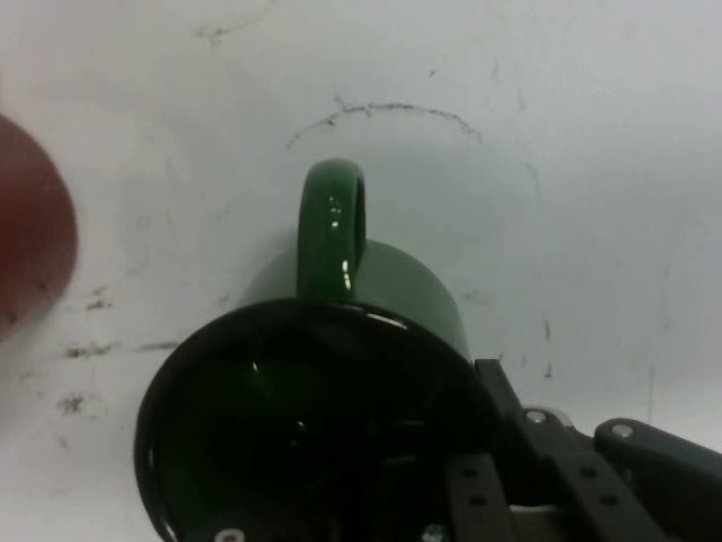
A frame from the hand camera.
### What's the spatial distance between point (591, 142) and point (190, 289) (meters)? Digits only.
0.151

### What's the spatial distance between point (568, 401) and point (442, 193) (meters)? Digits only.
0.093

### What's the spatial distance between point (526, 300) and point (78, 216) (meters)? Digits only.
0.164

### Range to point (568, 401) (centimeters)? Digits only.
25.9

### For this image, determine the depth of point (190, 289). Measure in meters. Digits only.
0.252

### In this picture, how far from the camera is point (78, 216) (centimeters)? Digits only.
24.5

